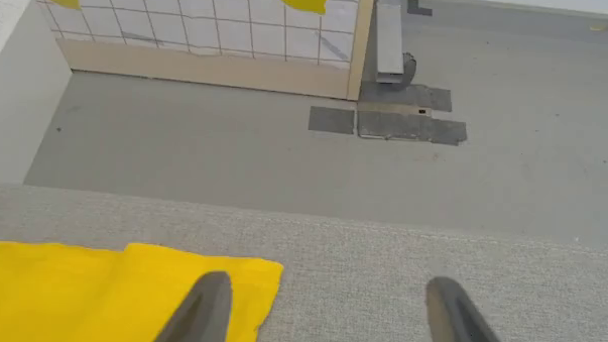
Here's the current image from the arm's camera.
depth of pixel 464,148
77.3 cm
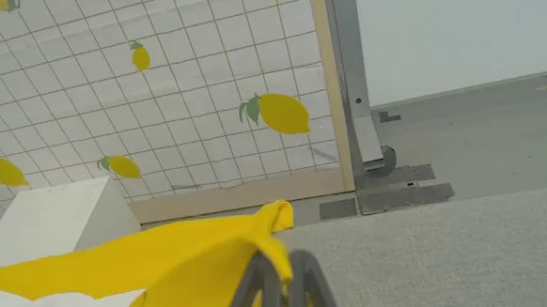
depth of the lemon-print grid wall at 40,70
80.9 cm
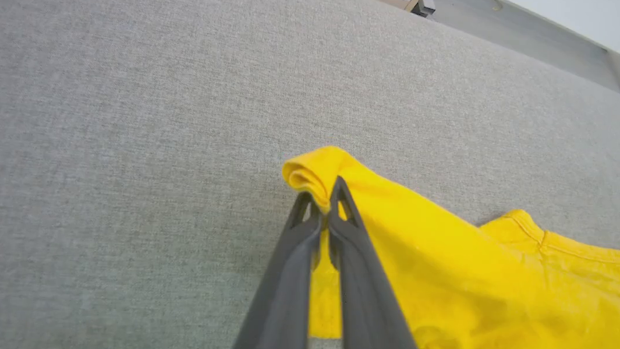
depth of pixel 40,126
13.2 cm
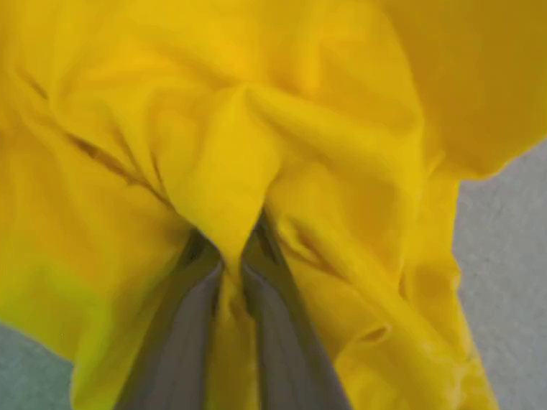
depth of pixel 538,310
14.4 cm
